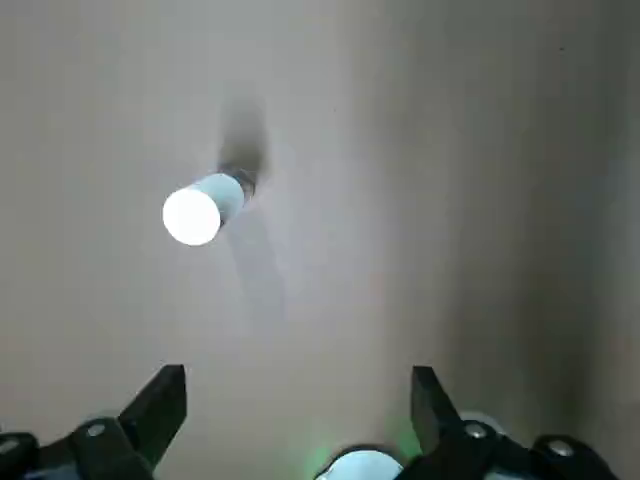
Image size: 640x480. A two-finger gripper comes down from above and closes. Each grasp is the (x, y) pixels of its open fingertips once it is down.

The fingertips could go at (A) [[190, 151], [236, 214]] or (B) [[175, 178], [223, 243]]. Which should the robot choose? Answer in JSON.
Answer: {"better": "B", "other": "slips"}

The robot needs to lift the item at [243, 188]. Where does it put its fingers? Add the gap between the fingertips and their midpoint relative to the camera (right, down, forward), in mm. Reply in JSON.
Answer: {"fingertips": [[177, 180], [224, 239]], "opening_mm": 79, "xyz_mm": [-130, -38, 419]}

